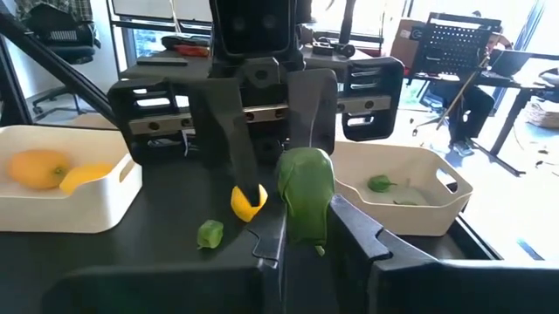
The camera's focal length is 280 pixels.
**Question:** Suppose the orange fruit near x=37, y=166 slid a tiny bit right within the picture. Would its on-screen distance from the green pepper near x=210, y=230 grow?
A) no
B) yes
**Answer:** A)

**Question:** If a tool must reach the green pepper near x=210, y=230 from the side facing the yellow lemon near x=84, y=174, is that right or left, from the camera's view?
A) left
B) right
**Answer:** A)

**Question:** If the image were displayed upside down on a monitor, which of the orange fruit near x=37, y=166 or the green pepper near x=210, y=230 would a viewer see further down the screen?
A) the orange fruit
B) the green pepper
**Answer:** A)

